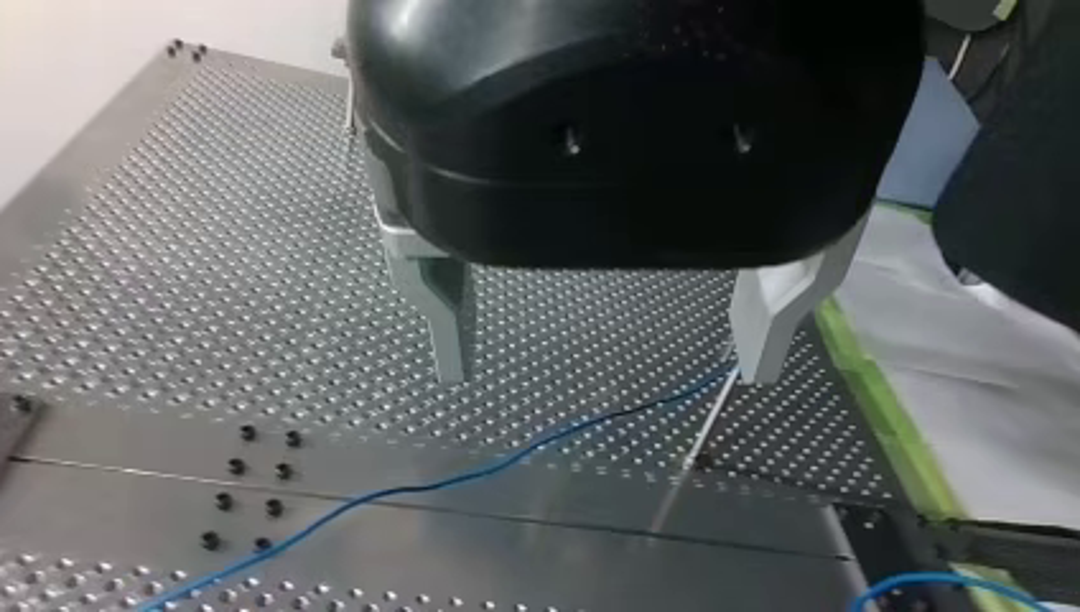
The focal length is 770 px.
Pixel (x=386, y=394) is 0.0 inches above the table.
